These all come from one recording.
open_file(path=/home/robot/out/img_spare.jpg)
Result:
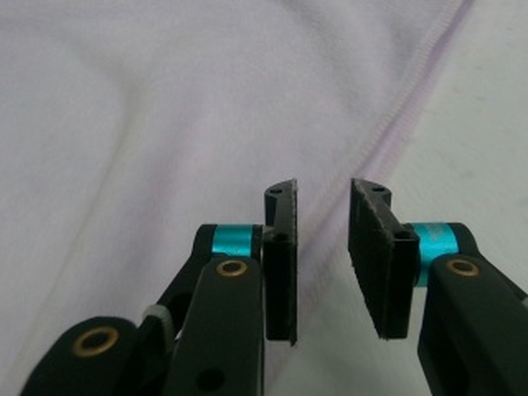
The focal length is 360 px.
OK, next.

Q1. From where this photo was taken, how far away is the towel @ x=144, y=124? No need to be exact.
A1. 18 centimeters

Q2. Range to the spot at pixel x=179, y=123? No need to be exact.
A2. 18 centimeters

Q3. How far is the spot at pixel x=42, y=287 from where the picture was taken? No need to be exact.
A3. 14 centimeters

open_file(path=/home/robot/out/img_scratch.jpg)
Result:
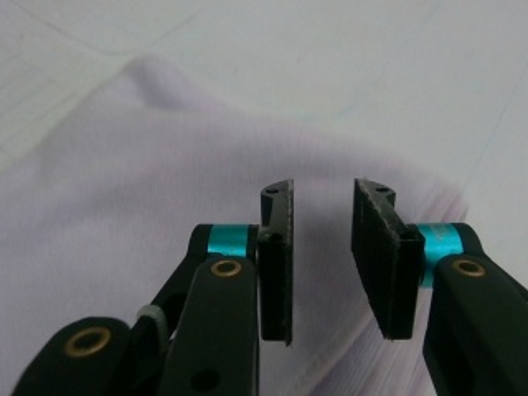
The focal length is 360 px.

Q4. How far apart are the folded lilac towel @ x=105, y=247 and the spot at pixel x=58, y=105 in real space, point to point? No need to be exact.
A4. 10 centimeters

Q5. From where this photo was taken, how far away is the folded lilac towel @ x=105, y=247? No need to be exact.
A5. 17 centimeters

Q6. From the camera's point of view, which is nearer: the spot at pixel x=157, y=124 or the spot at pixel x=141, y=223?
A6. the spot at pixel x=141, y=223

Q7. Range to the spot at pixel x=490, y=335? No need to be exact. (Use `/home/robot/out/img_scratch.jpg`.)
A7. 5 centimeters

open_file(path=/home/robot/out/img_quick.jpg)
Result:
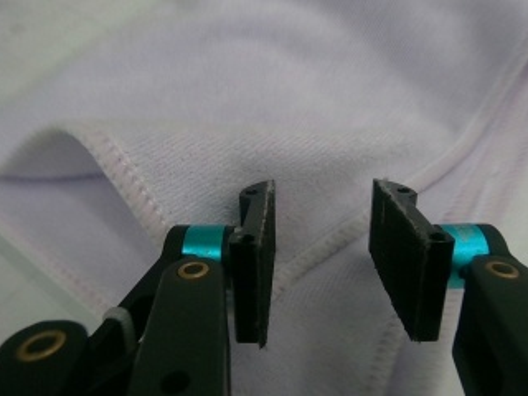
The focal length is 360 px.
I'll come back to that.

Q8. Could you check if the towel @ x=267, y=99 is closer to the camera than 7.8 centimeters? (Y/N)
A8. N

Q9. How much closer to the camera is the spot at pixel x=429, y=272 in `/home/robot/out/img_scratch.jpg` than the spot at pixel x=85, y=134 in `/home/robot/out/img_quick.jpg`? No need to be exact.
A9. 3 centimeters

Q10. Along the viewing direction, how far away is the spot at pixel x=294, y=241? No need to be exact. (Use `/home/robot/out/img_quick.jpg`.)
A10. 13 centimeters

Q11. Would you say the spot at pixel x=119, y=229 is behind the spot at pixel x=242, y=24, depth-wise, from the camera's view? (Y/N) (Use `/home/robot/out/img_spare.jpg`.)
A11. N

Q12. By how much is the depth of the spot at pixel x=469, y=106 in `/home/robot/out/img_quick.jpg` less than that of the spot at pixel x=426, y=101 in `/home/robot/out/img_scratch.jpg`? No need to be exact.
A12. 4 centimeters

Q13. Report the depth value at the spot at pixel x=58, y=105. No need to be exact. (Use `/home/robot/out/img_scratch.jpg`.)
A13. 21 centimeters

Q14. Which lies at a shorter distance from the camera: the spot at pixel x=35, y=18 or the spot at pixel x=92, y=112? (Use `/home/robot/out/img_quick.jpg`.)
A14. the spot at pixel x=92, y=112

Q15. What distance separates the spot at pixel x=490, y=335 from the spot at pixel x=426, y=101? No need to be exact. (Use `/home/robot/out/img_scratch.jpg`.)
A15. 18 centimeters

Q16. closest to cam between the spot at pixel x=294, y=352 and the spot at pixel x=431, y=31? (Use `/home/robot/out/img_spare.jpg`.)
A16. the spot at pixel x=294, y=352

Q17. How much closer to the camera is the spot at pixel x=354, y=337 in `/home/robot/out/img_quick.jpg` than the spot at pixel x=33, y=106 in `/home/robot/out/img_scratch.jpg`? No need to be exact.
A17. 11 centimeters

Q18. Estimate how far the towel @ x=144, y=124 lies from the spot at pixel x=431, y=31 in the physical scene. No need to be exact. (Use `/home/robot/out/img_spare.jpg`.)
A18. 16 centimeters

